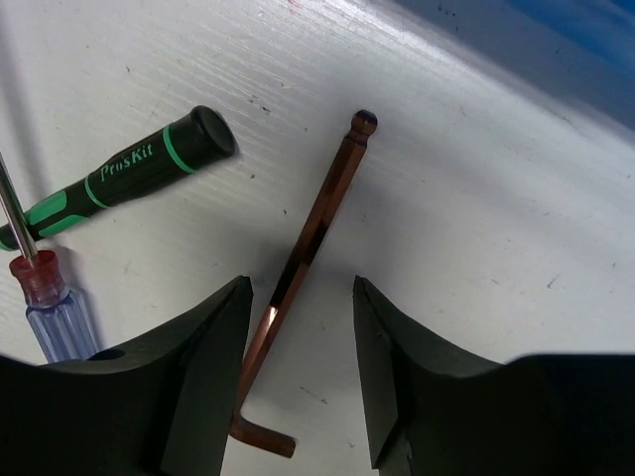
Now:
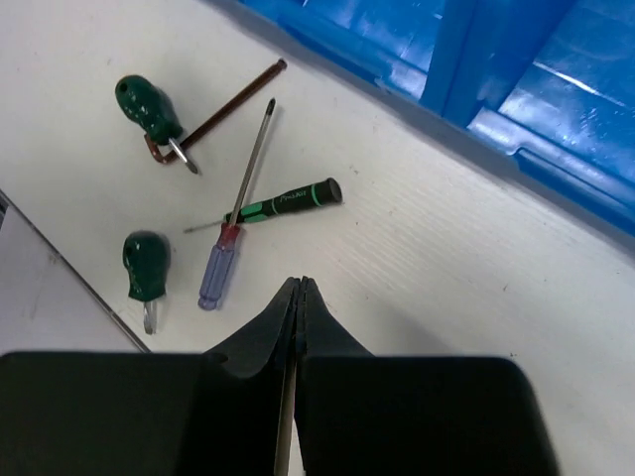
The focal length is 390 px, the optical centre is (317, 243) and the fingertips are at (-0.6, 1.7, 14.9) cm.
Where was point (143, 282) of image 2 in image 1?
out of view
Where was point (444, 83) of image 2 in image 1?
out of view
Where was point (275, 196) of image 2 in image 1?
[89, 173]
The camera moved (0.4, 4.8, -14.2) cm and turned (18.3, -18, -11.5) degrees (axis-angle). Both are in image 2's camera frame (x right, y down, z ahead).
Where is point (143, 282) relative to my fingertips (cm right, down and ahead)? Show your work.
Match in image 1: out of view, so can't triangulate
Depth ≈ 32.9 cm
Right of the camera ≈ -14.8 cm
Down from the camera ≈ 3.2 cm
From the fingertips = (right, down, depth) - fingertips = (-14.8, 3.2, 32.9) - (-0.6, 1.7, 14.9) = (-14.2, 1.5, 18.0) cm
Would the fingertips close on that exact spot? no
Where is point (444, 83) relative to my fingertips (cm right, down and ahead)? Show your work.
Match in image 1: out of view, so can't triangulate
Depth ≈ 17.3 cm
Right of the camera = (x - centre x) * depth / focal length = (444 - 317) * 17.3 / 390 = 5.6 cm
Down from the camera = (y - centre y) * depth / focal length = (83 - 243) * 17.3 / 390 = -7.1 cm
From the fingertips = (right, down, depth) - fingertips = (5.6, -7.1, 17.3) - (-0.6, 1.7, 14.9) = (6.2, -8.8, 2.4) cm
Would the fingertips close on that exact spot? no
